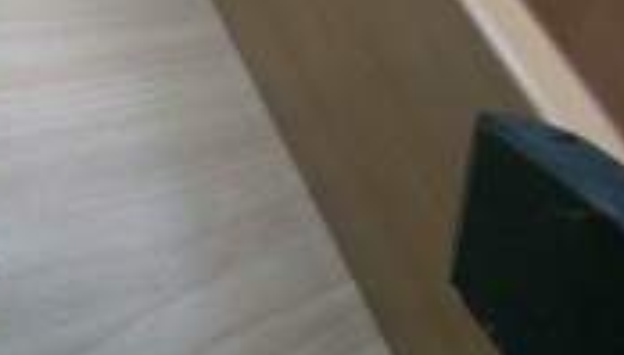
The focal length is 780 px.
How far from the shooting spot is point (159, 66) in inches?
8.12

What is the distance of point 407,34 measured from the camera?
0.161 metres

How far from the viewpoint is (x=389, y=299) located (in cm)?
18.7

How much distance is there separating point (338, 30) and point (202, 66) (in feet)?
0.158

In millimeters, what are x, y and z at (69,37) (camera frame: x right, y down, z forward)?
(-65, -38, 200)

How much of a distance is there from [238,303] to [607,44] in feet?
0.386

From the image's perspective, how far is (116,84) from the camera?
0.198 metres

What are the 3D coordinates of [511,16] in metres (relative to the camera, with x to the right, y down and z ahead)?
(0.034, -0.029, 0.148)

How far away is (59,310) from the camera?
0.165 m

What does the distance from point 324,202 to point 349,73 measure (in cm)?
3.6

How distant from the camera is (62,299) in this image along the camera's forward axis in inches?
6.54

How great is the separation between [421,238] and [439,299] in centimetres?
1.3

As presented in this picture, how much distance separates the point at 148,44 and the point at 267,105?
36 millimetres

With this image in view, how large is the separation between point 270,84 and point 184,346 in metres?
0.074

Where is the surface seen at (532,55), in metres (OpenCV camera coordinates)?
(0.037, -0.021, 0.145)

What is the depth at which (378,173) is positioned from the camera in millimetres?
179

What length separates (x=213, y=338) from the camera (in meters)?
0.176

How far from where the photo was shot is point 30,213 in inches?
6.79
